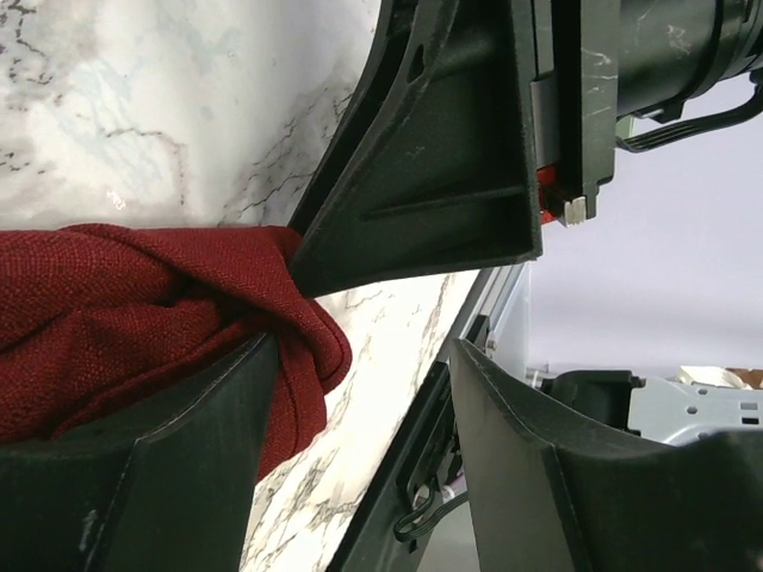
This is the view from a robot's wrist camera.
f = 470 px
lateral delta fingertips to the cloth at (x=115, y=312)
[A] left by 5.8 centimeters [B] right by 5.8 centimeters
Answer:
A
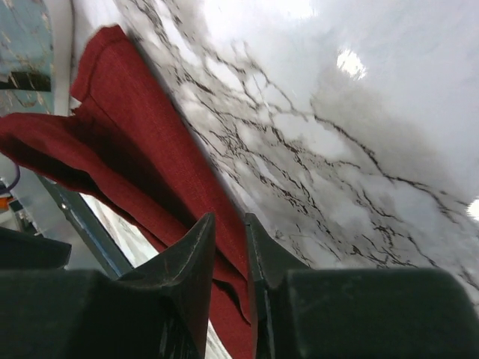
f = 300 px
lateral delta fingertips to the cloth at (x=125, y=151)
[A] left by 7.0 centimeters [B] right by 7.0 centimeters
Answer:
A
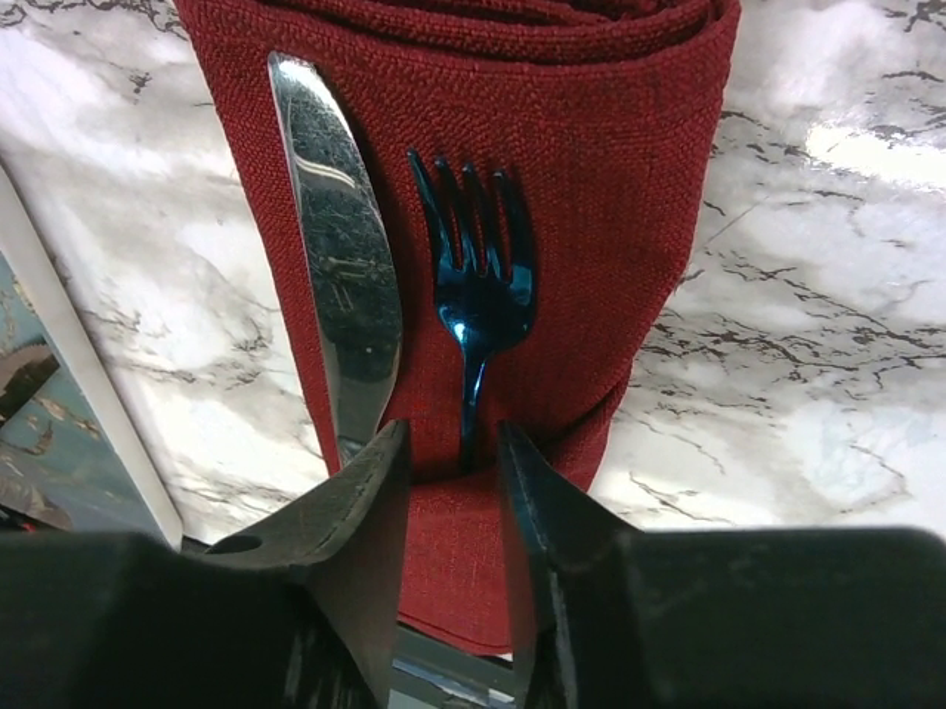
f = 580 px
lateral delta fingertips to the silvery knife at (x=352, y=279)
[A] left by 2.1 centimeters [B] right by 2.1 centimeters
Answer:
A
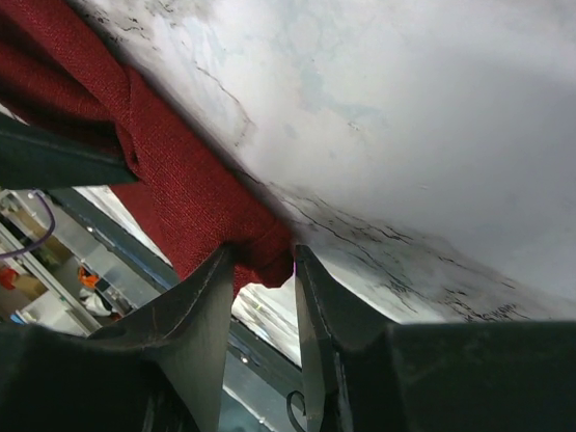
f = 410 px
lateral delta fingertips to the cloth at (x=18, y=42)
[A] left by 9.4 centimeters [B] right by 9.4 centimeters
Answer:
A
